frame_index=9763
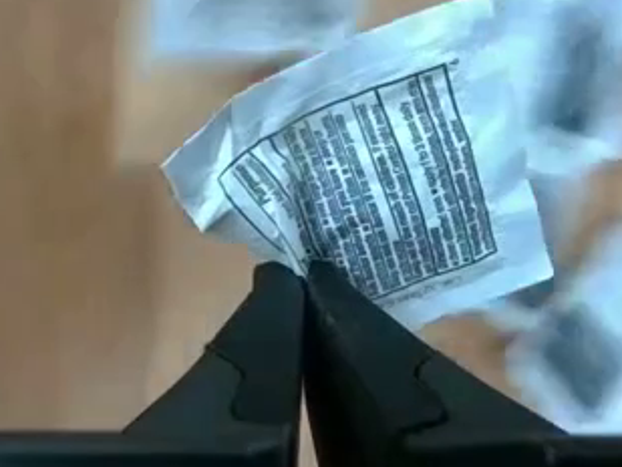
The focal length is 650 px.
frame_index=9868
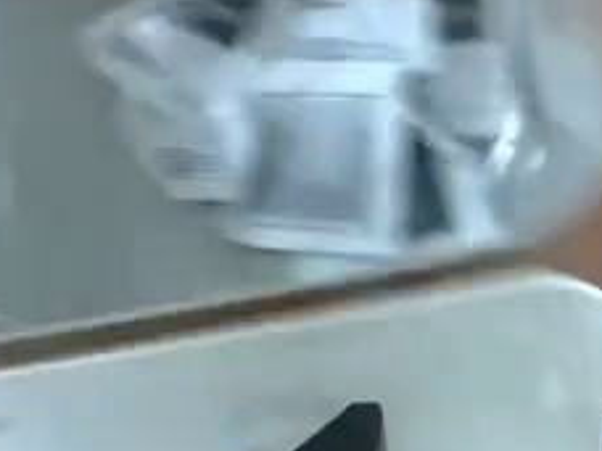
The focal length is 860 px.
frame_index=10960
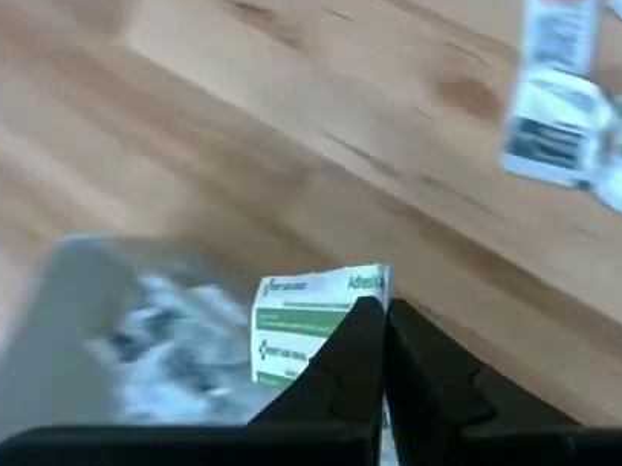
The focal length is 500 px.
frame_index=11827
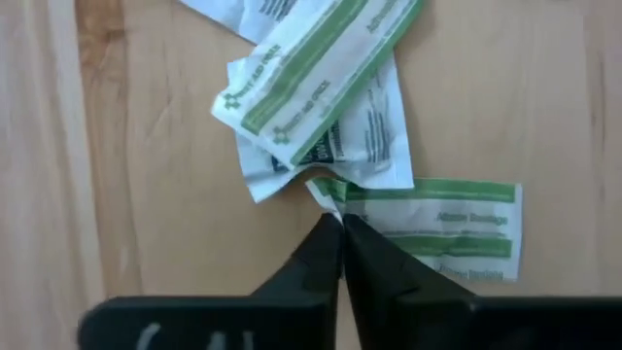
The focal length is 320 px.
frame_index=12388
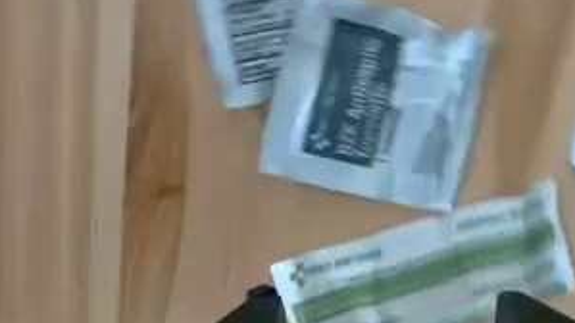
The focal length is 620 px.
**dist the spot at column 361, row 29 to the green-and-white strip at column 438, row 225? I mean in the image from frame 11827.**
7.0 centimeters

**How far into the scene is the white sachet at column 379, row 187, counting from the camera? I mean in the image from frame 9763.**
11.9 centimeters

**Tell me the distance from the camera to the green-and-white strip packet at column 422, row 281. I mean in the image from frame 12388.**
17.0 centimeters

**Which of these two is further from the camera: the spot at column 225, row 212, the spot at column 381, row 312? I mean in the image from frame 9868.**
the spot at column 225, row 212

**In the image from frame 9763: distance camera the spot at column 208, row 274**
14.6 centimeters

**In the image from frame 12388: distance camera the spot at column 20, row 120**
15.9 centimeters

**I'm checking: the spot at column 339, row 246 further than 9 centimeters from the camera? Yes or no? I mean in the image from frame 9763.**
yes

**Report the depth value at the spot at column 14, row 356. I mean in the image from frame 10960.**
26.3 centimeters

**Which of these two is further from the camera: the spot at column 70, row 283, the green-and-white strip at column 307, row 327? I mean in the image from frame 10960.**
the spot at column 70, row 283

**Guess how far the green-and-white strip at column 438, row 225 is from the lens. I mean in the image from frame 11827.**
10.8 centimeters

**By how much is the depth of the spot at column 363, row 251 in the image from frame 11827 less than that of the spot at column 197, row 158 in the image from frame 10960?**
22.2 centimeters

